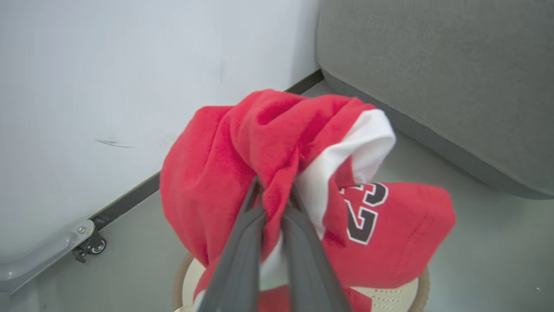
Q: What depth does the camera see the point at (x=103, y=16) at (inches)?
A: 10.9 in
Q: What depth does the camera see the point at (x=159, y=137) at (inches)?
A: 17.7 in
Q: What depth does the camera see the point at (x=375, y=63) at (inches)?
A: 15.4 in
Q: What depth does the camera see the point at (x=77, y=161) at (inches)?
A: 14.6 in
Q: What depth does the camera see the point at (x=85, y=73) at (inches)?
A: 11.9 in
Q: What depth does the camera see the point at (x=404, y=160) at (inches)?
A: 18.9 in
